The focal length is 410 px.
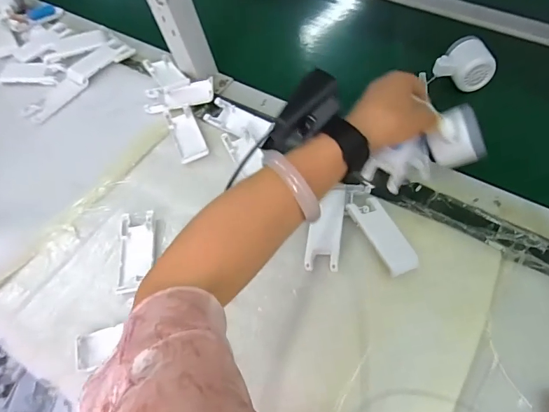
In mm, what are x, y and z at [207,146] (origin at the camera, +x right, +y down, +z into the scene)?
(-88, -79, 589)

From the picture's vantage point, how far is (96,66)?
0.72 meters

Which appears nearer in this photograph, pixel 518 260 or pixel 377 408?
pixel 377 408

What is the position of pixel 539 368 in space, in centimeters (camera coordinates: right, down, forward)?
(26.0, 16.0, 36.0)

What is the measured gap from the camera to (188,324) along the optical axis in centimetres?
26.3

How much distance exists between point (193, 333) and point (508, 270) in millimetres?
345

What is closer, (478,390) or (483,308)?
(478,390)

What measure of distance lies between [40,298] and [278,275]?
27.3cm

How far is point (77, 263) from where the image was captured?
20.32 inches

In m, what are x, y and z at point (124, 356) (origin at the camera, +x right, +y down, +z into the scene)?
(-0.090, 0.093, 0.257)

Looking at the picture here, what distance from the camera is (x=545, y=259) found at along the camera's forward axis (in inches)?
16.65

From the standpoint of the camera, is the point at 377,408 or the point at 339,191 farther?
the point at 339,191

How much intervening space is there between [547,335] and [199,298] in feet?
1.14

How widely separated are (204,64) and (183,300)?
45.8 centimetres

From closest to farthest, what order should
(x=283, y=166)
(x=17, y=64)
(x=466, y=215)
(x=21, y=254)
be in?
(x=283, y=166) → (x=466, y=215) → (x=21, y=254) → (x=17, y=64)

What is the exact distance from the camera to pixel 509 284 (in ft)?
1.34

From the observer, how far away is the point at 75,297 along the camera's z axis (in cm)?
49.4

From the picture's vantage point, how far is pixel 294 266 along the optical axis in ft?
1.53

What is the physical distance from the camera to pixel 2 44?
0.79 metres

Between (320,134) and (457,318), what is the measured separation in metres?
0.24

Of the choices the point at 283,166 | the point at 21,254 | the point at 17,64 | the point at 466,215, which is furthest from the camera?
the point at 17,64

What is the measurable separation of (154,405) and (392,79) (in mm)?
341

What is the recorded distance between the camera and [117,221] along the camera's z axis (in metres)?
0.54
